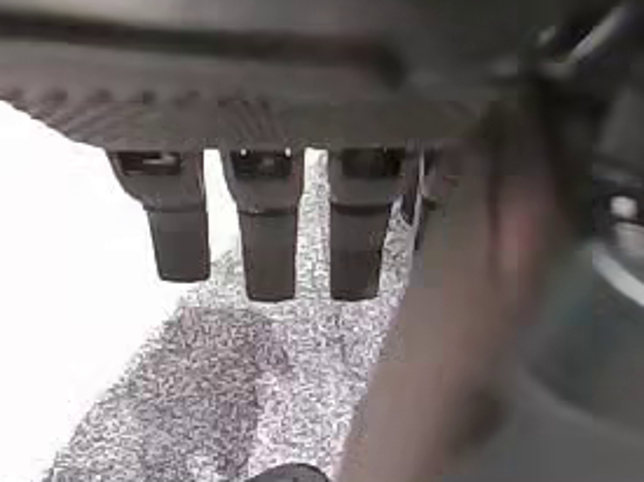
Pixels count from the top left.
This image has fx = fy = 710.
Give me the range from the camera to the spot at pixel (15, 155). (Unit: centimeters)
~63.6 cm.
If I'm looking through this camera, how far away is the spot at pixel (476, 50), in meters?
~0.063 m.
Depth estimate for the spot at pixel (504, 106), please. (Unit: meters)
~0.068 m.
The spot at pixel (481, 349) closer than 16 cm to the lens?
Yes.
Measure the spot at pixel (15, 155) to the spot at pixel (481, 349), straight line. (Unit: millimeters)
~643 mm.
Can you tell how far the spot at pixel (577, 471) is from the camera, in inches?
~2.6 in.
